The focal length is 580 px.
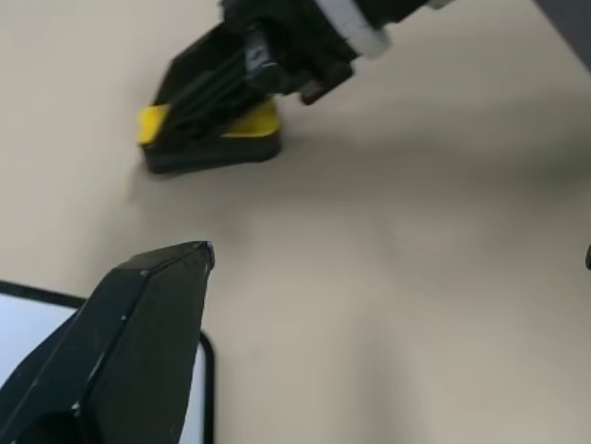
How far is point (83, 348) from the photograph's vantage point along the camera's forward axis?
6.7 cm

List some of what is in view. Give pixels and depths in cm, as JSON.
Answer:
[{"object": "eraser", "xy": [248, 124], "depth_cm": 28.6}]

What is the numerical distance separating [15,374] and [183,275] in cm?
2.9

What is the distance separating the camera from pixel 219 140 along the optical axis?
0.925 feet

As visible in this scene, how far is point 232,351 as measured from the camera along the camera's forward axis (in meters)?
0.223

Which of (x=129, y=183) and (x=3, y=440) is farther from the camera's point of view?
(x=129, y=183)

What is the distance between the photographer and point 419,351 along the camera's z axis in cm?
20.9

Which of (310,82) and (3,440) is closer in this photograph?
(3,440)

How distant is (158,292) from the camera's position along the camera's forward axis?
0.079 m

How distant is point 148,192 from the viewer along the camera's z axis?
0.290m

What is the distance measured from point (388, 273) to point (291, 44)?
0.343 ft

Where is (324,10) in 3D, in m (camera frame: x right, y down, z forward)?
(0.012, -0.085, 0.229)

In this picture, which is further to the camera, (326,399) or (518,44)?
(518,44)

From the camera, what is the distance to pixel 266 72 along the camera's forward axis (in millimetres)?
233

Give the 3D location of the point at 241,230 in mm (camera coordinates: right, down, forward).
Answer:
(-24, 4, 265)

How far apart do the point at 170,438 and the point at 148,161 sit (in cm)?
21.8

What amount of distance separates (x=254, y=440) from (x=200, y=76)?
0.160 meters

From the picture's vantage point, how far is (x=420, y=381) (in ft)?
0.659
